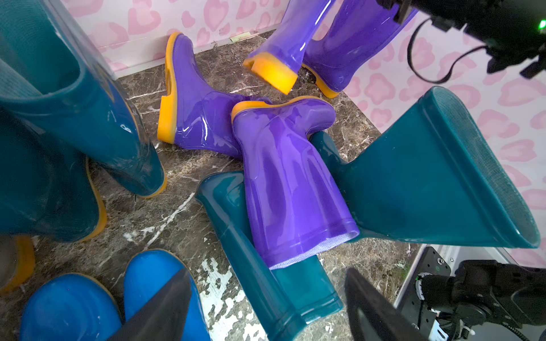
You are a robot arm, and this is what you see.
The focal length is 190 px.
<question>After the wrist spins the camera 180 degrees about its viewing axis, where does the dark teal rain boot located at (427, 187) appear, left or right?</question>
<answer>left</answer>
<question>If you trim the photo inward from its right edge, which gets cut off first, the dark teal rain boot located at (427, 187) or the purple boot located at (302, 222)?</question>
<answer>the dark teal rain boot</answer>
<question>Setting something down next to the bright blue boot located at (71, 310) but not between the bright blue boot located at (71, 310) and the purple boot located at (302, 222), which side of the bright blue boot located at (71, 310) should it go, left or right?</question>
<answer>left</answer>
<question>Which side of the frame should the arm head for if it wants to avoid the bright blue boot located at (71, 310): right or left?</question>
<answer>right</answer>
